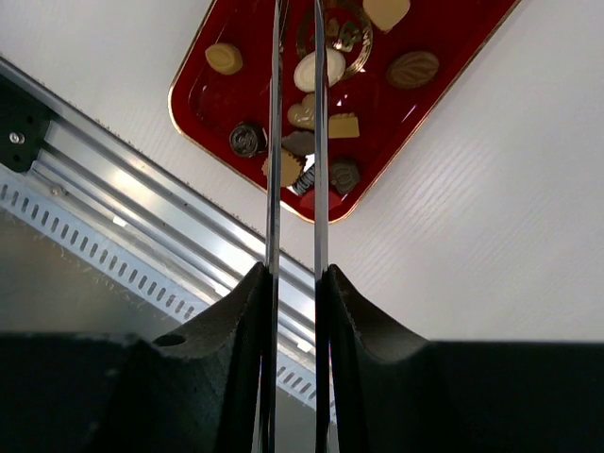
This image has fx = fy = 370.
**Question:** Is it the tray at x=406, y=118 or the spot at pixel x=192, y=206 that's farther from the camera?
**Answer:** the spot at pixel x=192, y=206

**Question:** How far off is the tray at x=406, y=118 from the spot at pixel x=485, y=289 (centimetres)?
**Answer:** about 16.4 cm

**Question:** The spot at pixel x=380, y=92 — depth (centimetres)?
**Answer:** about 27.3 cm

